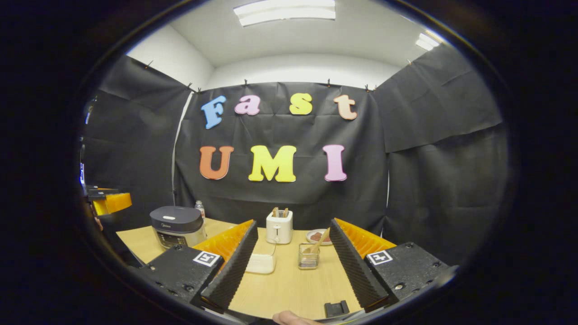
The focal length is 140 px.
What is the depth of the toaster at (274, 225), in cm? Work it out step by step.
Actual size ≈ 13.4 cm
Edge pixels: (265, 225), (293, 226)
Apparent size = √((293 - 265)² + (226 - 225)²) = 28 px
Depth = focal length × actual size / apparent size = 140 × 13.4 / 28 = 67.0 cm
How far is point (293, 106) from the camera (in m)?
1.169
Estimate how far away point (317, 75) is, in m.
1.296
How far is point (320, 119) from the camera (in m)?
1.127
